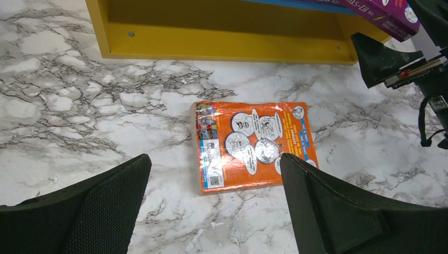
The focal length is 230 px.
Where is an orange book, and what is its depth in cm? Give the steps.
Location: (244, 133)
Opposite edges: (248, 103), (259, 186)
Span in pixels = sqrt((259 - 248)**2 + (186 - 103)**2) = 84 px
Actual span ~ 12.6 cm
Depth = focal length * actual span / span in pixels = 230 * 12.6 / 84 = 34.5 cm
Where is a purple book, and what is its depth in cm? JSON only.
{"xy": [389, 13], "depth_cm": 28.9}
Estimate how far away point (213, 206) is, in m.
0.32
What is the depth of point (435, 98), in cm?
29.4
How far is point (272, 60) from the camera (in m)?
0.44
